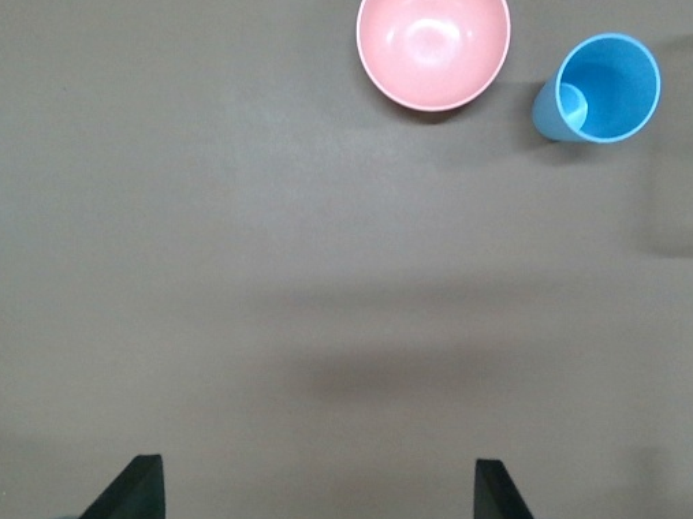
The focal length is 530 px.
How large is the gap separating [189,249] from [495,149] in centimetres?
32.6

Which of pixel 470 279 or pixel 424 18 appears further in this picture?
pixel 470 279

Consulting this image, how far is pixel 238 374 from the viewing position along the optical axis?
22.08 inches

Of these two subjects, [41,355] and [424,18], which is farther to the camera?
[41,355]

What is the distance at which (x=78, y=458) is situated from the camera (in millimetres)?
577

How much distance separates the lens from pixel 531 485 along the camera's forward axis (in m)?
0.565

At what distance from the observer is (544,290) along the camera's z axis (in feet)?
1.777

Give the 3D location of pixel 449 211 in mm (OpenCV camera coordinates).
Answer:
(104, -49, 536)

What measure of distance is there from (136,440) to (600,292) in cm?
52.1

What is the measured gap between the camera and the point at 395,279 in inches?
21.45

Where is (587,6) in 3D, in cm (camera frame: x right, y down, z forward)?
(23.3, -24.5, 51.1)

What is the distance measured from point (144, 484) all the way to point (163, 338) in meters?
0.447

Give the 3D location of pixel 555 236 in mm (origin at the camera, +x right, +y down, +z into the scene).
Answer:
(214, -23, 536)

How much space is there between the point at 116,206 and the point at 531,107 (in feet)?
1.407

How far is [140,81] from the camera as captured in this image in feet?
1.744

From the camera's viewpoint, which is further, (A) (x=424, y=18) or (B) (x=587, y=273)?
(B) (x=587, y=273)

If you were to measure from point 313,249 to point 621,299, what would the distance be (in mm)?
324

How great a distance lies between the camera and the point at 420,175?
533 millimetres

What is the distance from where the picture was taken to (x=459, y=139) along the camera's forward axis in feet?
1.733

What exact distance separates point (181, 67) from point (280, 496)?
462 millimetres

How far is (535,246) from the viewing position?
0.537m
